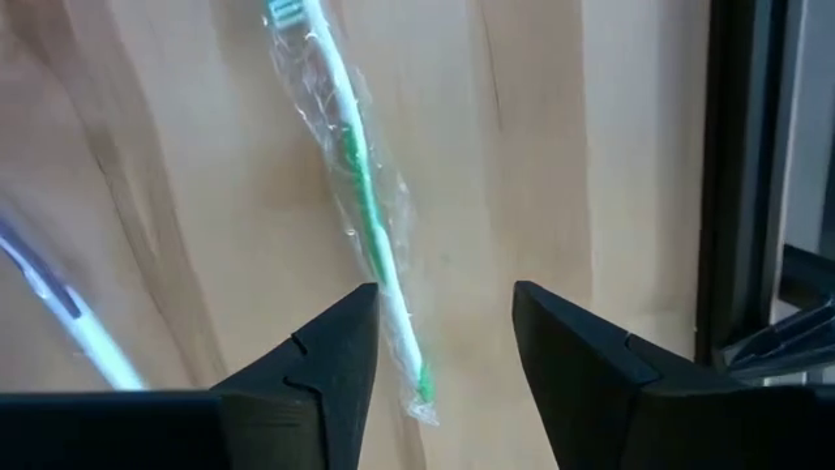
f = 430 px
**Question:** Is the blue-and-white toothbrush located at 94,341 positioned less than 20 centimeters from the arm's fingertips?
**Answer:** Yes.

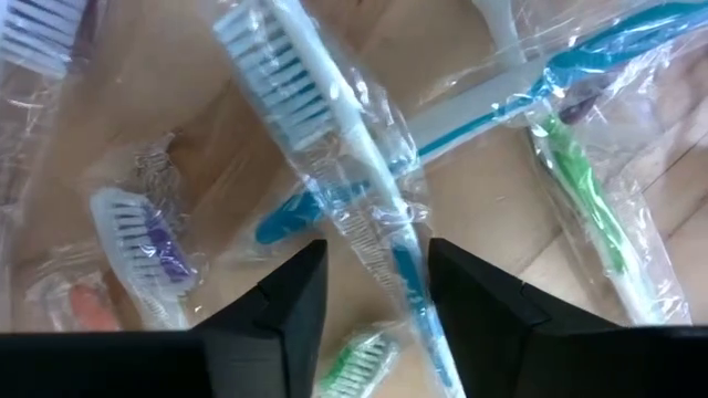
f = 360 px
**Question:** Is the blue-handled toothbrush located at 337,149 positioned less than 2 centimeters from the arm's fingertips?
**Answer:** No.

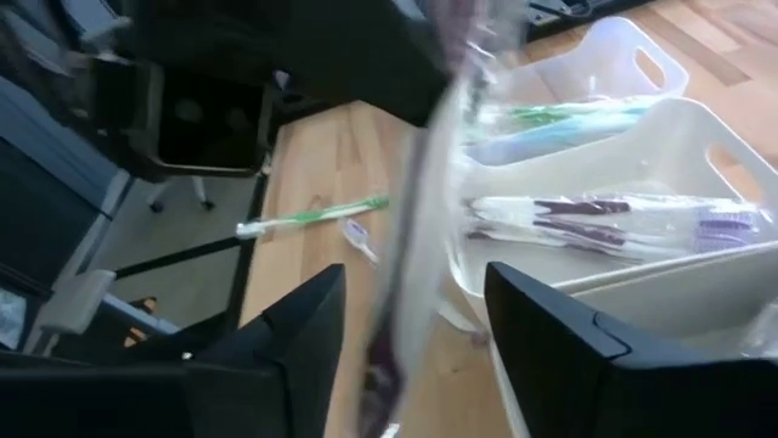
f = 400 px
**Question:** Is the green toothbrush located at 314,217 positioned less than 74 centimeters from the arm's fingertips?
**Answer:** Yes.

